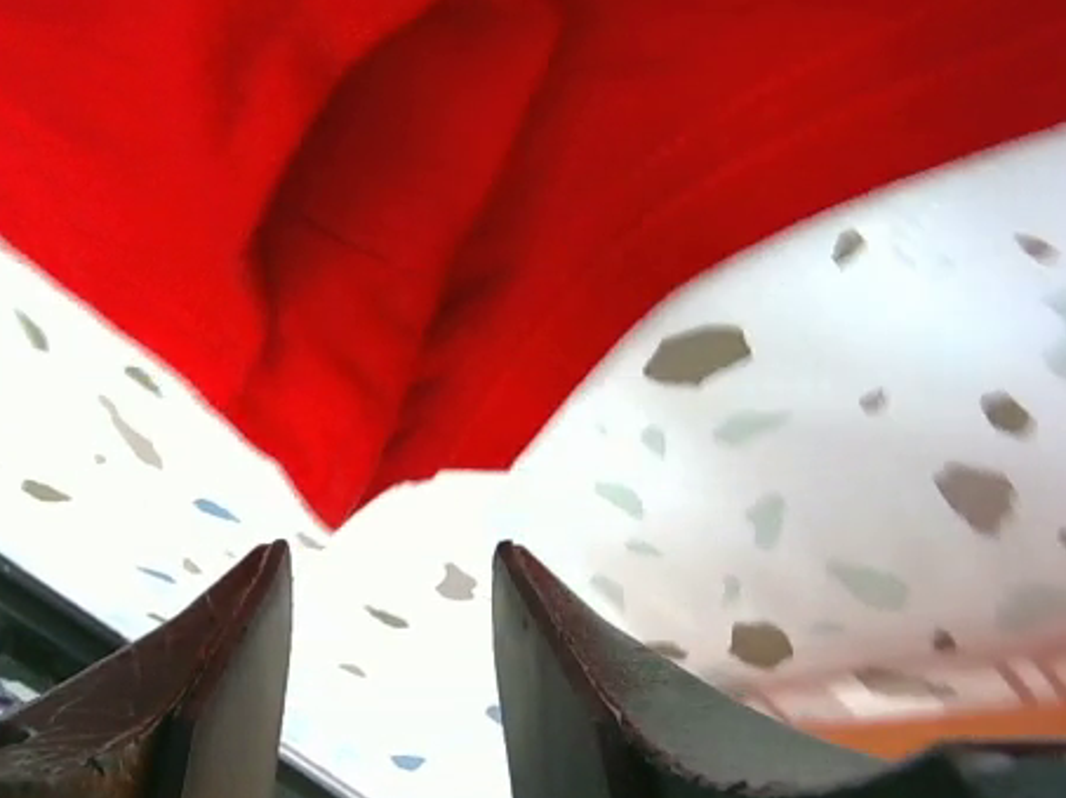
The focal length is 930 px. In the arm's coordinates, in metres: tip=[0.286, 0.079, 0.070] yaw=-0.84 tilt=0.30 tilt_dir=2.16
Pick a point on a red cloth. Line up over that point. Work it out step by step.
Red cloth: pixel (375, 140)
Going straight down, the gripper lands at: (469, 350)
Offset right in the image ≈ -0.012 m
Offset up in the image ≈ 0.054 m
Image right, in the arm's axes = (cos(yaw), sin(yaw)) = (cos(-0.84), sin(-0.84)) = (0.667, -0.745)
Image up, in the arm's axes = (-sin(yaw), cos(yaw)) = (0.745, 0.667)
Move = offset right × image right + offset up × image up = -0.012 × (0.667, -0.745) + 0.054 × (0.745, 0.667) = (0.032, 0.045) m
Goal = tip + move = (0.286, 0.079) + (0.032, 0.045) = (0.318, 0.124) m
Distance to move = √(0.032² + 0.045²) = 0.055 m
Already lined up (within 0.02 m)? 0.055 ≥ 0.02, so no
